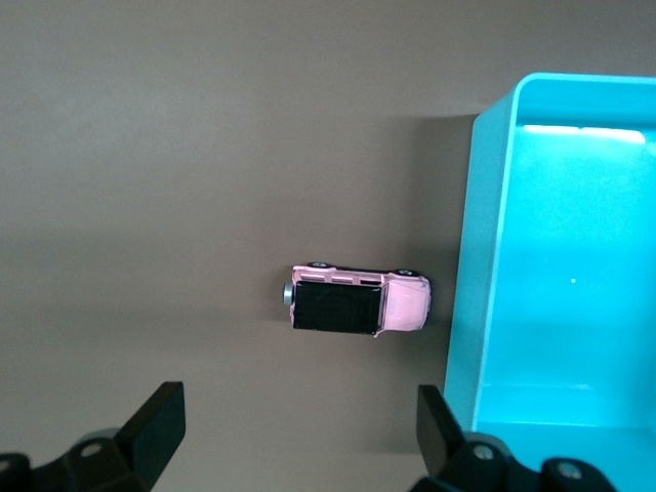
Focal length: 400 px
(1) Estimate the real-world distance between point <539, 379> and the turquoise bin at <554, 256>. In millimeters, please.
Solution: 124 millimeters
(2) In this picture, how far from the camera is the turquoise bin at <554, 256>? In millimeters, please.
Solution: 367 millimeters
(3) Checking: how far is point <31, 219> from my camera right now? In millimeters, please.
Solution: 362 millimeters
